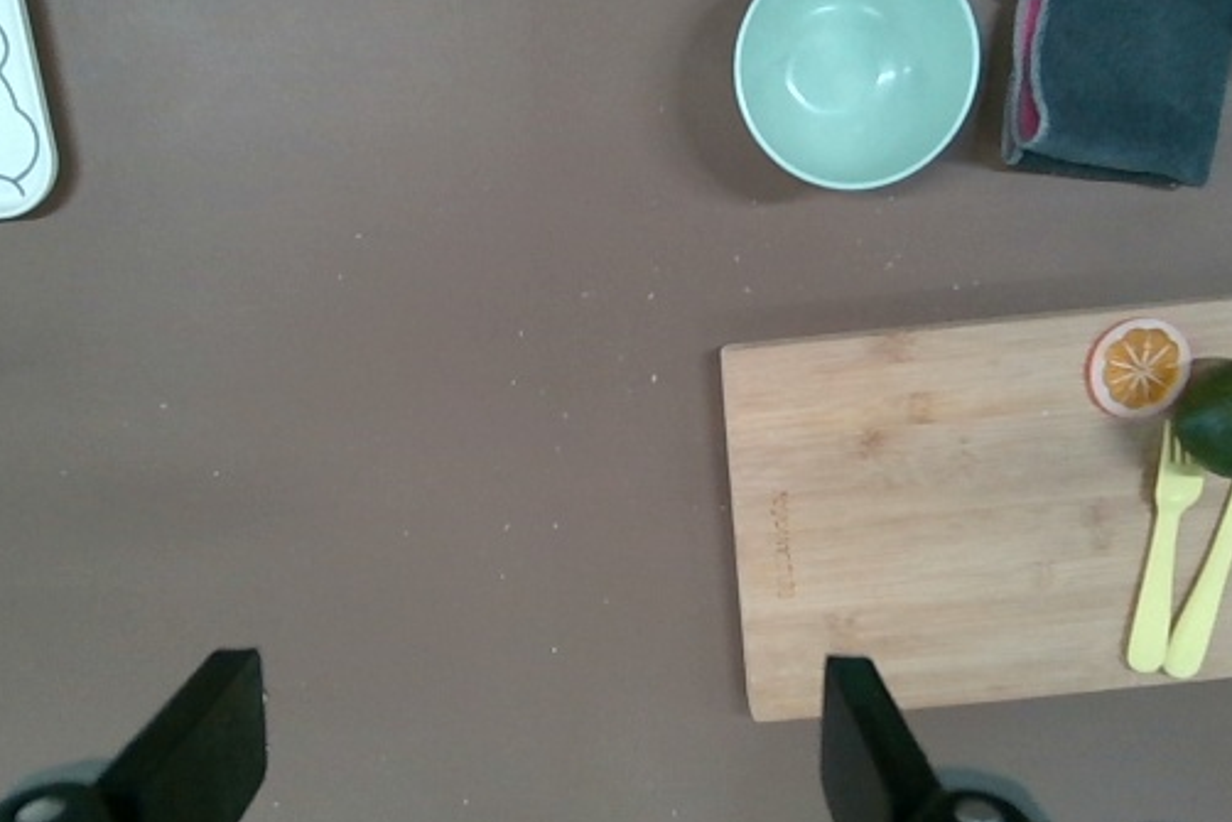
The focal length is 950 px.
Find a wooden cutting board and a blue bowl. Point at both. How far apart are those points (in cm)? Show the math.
Wooden cutting board: at (943, 514), depth ≈ 55.2 cm
Blue bowl: at (857, 52), depth ≈ 49.9 cm
Gap in the image plane ≈ 26.1 cm
Depth gap = 55.2 - 49.9 = 5.3 cm
Distance = sqrt(gap in the image plane^2 + depth gap^2) = sqrt(26.1^2 + 5.3^2) = 26.6 cm
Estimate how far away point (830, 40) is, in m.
0.498
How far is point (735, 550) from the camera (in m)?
0.570
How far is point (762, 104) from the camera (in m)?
0.495
